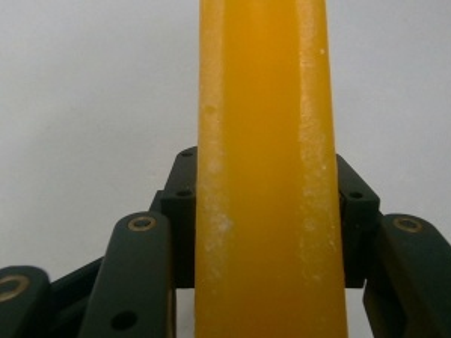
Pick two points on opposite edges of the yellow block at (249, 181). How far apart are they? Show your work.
Actual size ≈ 3.2 cm
Opposite edges: (198, 181), (335, 181)
Apparent size = 335 - 198 = 137 px
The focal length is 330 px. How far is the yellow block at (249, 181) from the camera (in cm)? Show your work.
Distance = focal length · actual size / apparent size = 330 · 3.2 / 137 = 7.7 cm
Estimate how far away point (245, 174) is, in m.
0.076
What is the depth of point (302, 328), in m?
0.068
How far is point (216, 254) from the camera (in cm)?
7.2
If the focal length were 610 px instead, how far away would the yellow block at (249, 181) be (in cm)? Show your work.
Distance = focal length · actual size / apparent size = 610 · 3.2 / 137 = 14.2 cm
